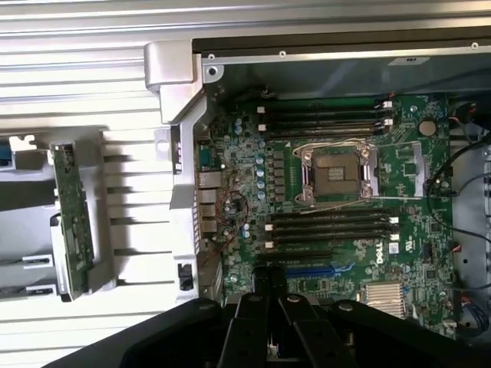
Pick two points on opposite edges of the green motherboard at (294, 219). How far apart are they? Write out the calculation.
Real size ≈ 26.0 cm
Endpoints: (217, 222), (430, 216)
Apparent size = √((430 − 217)² + (222 − 216)²) = 213 px
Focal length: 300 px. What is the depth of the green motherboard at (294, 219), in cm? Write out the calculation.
Depth = focal length × real size ÷ apparent size = 300 × 26.0 ÷ 213 = 36.6 cm
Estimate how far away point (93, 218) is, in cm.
36.9
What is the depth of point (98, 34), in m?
0.37
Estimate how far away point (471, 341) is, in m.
0.37
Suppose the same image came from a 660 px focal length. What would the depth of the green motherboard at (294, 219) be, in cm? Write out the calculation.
Depth = focal length × real size ÷ apparent size = 660 × 26.0 ÷ 213 = 80.6 cm
